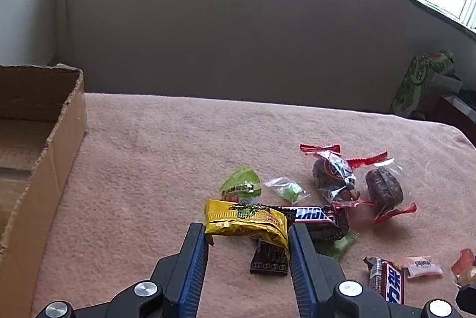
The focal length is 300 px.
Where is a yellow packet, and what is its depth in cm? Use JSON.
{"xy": [227, 218], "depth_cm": 11.9}
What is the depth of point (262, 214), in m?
0.124
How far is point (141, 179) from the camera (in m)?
0.250
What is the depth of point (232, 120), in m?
0.346
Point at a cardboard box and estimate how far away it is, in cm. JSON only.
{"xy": [14, 125], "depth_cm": 25.3}
